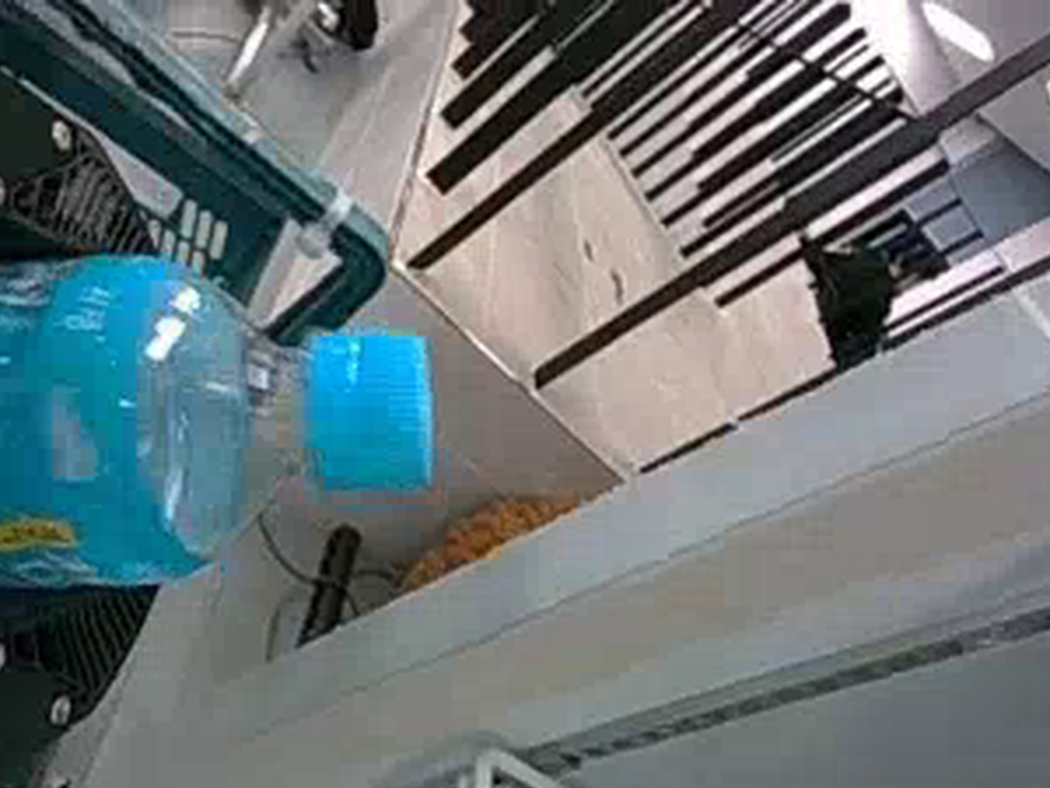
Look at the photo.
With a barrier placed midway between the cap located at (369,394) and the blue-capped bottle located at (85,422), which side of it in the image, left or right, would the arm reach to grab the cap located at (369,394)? right
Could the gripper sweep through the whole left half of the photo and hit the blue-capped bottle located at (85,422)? yes
